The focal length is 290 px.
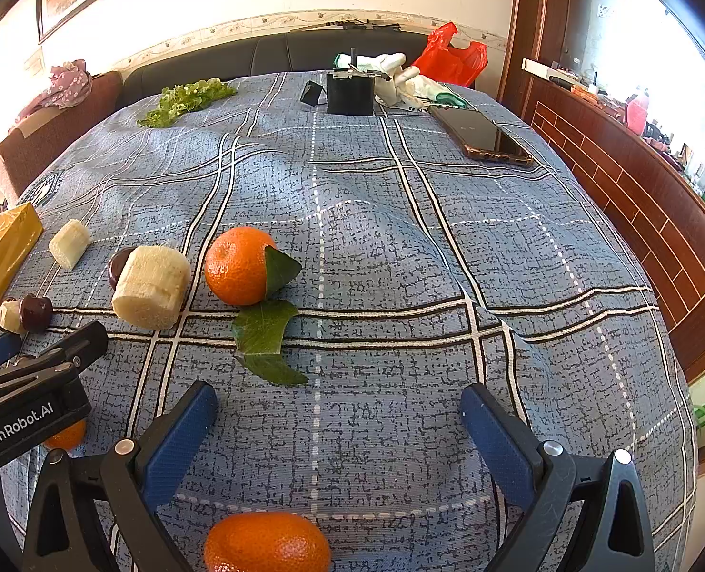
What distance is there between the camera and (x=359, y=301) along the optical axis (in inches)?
5.43

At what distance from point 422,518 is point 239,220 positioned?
0.613ft

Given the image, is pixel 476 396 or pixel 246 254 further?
pixel 246 254

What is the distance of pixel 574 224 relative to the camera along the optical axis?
6.67 inches

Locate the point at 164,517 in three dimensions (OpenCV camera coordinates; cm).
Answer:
(-7.2, 8.9, 6.8)

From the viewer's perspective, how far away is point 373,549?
0.069 meters

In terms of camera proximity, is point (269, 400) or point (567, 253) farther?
point (567, 253)

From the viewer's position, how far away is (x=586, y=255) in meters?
0.140

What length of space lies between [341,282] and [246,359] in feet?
0.196

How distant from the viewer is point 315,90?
0.320 metres

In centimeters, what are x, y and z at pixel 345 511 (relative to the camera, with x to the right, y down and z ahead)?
(-0.1, 7.8, 7.9)

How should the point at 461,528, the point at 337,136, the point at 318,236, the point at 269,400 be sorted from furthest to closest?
1. the point at 337,136
2. the point at 318,236
3. the point at 269,400
4. the point at 461,528

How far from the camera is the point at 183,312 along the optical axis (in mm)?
130

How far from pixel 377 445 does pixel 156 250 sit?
13.0 cm

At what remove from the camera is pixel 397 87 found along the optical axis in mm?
306

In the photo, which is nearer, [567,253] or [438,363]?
[438,363]

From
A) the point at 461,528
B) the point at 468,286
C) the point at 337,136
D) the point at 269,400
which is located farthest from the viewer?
the point at 337,136

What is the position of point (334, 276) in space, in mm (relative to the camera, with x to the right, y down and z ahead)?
(-9, -5, 147)

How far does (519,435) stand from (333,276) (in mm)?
111

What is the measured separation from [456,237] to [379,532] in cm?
15.7

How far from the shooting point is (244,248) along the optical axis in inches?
4.61

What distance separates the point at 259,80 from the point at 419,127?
37.8 cm

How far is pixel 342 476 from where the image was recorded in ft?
0.289
